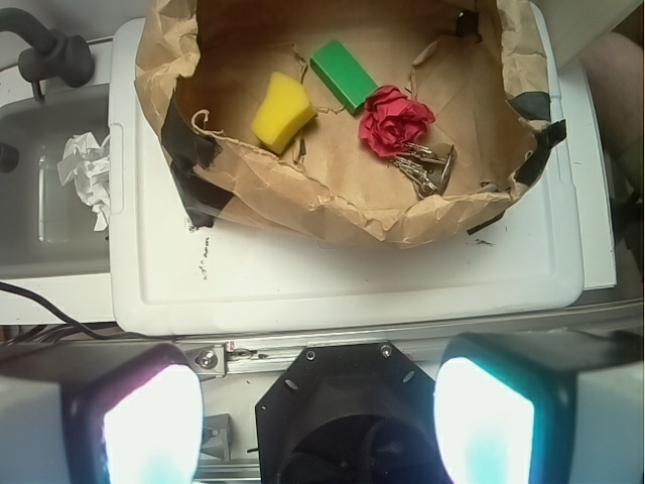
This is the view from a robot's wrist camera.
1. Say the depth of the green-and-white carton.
The camera can't see the green-and-white carton from here.
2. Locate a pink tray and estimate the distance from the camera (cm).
There isn't a pink tray in this view.
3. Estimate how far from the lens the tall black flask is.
I can't answer that: there isn't a tall black flask in the photo.
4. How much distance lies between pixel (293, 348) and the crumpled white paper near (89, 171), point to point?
26.5 centimetres
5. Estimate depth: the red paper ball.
25.4 centimetres
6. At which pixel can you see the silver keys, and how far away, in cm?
(424, 167), 28.4 centimetres
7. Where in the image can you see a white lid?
(333, 277)
